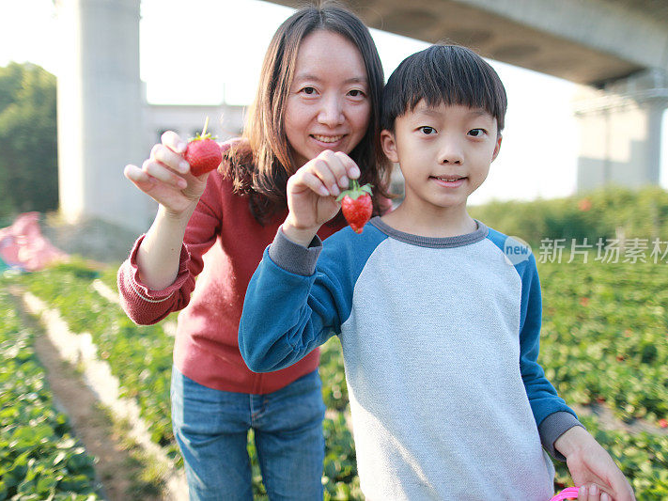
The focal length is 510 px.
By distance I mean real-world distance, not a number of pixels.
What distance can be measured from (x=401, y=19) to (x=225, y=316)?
1330 cm

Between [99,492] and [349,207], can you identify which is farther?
[99,492]

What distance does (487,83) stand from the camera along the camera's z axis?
1.23 metres

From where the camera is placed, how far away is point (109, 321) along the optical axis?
5.82m

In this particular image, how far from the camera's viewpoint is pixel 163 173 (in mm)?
1052

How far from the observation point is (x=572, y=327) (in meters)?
5.39

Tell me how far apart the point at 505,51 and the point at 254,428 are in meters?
15.6

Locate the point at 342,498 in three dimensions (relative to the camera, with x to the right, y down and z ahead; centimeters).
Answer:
(4, 110, 226)

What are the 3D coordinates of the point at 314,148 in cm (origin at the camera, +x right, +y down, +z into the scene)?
(-5, -28, 139)

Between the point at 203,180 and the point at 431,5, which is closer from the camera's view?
the point at 203,180

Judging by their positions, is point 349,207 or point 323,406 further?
point 323,406

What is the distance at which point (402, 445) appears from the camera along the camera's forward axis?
1.17m

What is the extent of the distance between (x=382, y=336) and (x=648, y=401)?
3269mm

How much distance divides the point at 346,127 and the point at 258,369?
69 cm

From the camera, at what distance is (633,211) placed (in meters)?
13.1

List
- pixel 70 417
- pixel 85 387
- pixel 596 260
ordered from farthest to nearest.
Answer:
pixel 596 260 → pixel 85 387 → pixel 70 417

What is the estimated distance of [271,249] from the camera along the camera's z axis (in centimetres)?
103

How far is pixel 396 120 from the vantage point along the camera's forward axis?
129 centimetres

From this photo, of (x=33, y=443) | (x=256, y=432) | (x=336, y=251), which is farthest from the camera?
(x=33, y=443)

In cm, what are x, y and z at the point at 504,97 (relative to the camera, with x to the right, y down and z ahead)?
(44, -40, 131)

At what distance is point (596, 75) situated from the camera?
16.9 metres

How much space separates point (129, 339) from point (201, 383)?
12.4ft

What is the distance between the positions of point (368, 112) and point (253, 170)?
386 mm
